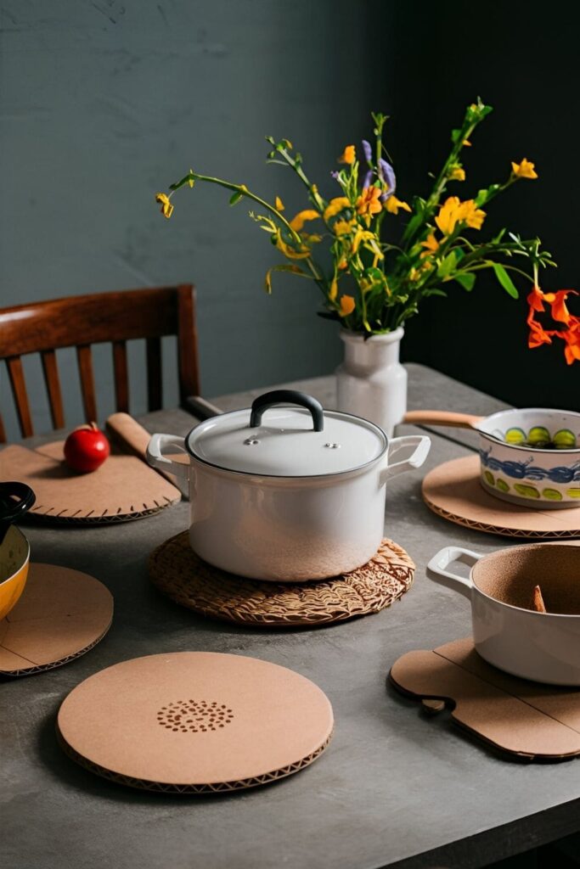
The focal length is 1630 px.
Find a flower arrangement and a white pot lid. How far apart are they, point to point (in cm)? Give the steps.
Flower arrangement: pixel (374, 234), depth ≈ 208.4 cm
White pot lid: pixel (286, 438), depth ≈ 179.2 cm
Difference in the image plane ≈ 28.2 cm
Depth difference = 208.4 - 179.2 = 29.2 cm
Distance = sqrt(difference in the image plane^2 + depth difference^2) = sqrt(28.2^2 + 29.2^2) = 40.6 cm
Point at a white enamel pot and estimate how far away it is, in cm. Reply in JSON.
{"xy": [288, 486], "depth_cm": 172.2}
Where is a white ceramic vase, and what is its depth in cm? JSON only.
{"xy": [373, 378], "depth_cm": 217.6}
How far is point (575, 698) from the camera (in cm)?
159.1
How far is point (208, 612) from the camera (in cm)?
175.1
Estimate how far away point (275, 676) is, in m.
1.63
